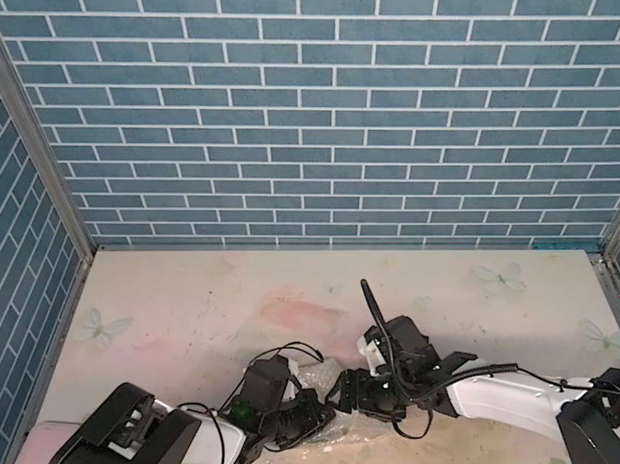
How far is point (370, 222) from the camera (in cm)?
122.6
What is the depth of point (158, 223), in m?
1.223
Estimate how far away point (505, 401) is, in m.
0.609
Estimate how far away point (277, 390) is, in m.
0.791
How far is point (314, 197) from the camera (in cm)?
116.3
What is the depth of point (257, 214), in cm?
119.8
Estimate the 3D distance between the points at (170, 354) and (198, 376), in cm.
7.9
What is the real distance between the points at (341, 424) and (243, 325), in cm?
30.3
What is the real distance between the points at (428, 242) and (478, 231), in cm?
11.4
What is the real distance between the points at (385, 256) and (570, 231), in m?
0.431
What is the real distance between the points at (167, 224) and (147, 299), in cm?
19.1
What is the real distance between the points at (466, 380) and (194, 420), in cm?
32.3
